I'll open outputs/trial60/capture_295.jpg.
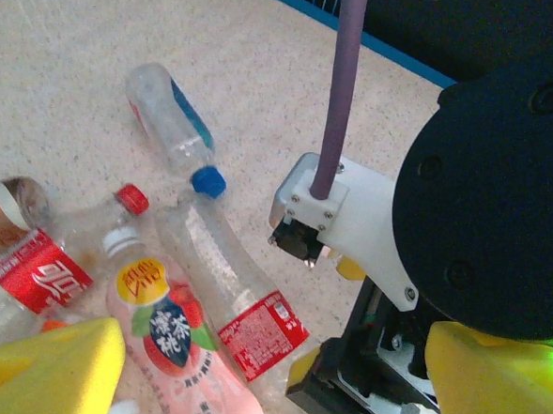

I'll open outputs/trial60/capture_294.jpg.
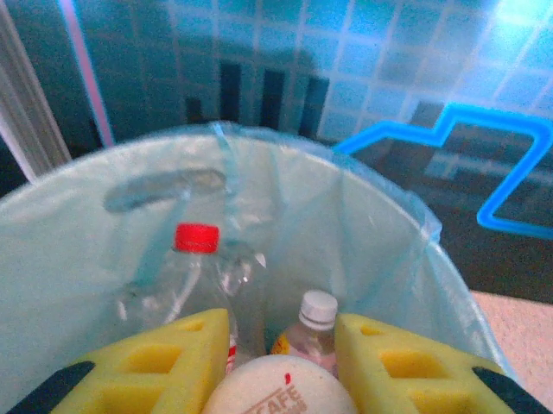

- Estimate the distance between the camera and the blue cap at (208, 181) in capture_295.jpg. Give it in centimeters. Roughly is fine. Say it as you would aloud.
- thirty-five centimetres
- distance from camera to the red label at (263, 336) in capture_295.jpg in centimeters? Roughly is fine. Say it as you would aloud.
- twenty-seven centimetres
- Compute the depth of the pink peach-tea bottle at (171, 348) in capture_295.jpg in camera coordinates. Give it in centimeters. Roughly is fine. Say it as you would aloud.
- twenty-six centimetres
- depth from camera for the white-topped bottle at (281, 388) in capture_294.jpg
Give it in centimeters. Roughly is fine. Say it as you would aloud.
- seven centimetres
